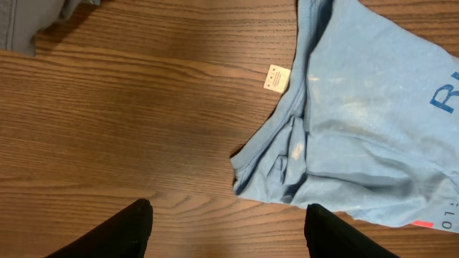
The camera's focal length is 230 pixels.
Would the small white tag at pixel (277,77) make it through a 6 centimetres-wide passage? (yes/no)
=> yes
